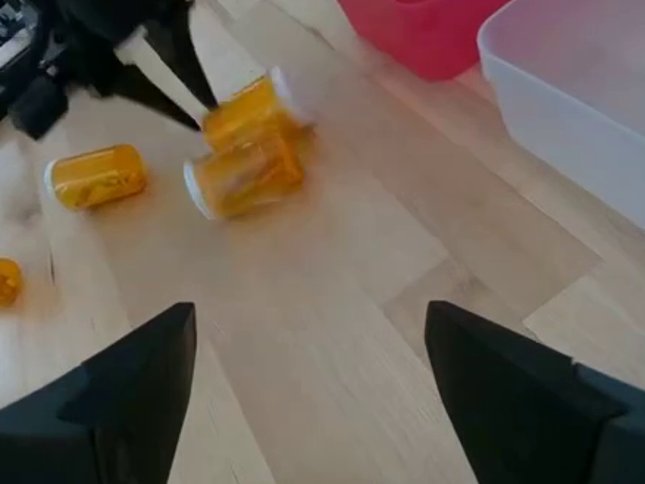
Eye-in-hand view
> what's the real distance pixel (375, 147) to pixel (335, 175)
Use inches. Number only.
1.2
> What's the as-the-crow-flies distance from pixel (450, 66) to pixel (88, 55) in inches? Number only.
9.0
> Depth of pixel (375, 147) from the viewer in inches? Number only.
12.4
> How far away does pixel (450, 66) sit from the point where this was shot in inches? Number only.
12.2
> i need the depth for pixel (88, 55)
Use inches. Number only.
11.4
